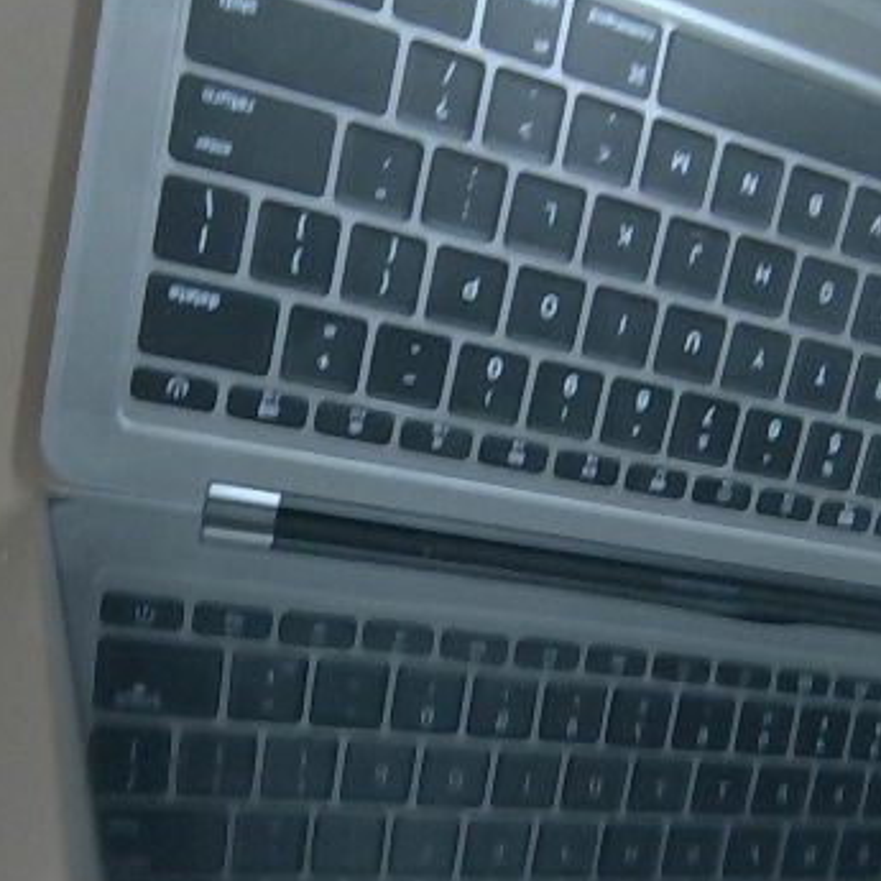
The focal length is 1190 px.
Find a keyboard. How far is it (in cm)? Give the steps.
Location: (632, 302)
Edges: (623, 499), (705, 34)
Apparent size = √((705 − 623)² + (499 − 34)²) = 472 px
Physical size ≈ 10.4 cm
Depth = focal length × physical size ÷ apparent size = 1190 × 10.4 ÷ 472 = 26.2 cm
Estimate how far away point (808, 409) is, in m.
0.294
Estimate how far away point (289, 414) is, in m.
0.248
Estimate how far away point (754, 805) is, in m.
0.159
